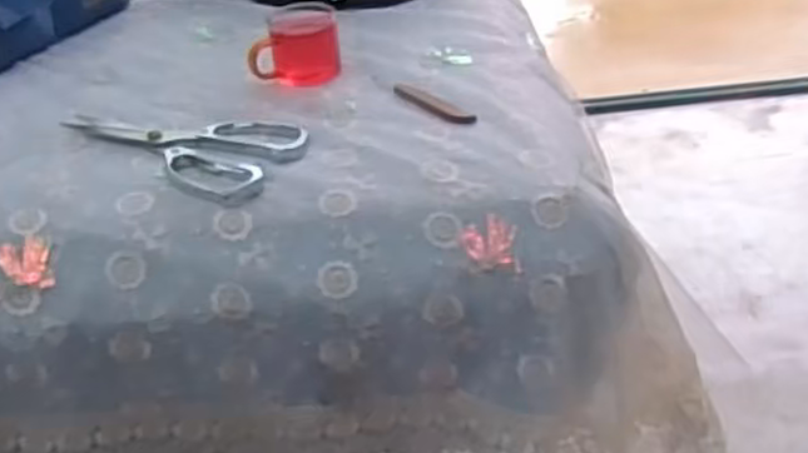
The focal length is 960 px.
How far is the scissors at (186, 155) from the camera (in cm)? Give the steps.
Edge pixels: (65, 124), (307, 132)
Physical size parallel to the image plane ≈ 17.2 cm
Size in pixels = √((307 - 65)² + (132 - 124)²) = 242 px
Distance from the camera = focal length × physical size / size in pixels = 960 × 17.2 / 242 = 68.2 cm
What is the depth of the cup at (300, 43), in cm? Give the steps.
Edge pixels: (247, 57), (341, 57)
Physical size parallel to the image plane ≈ 7.5 cm
Size in pixels = 341 - 247 = 94 px
Distance from the camera = focal length × physical size / size in pixels = 960 × 7.5 / 94 = 76.6 cm
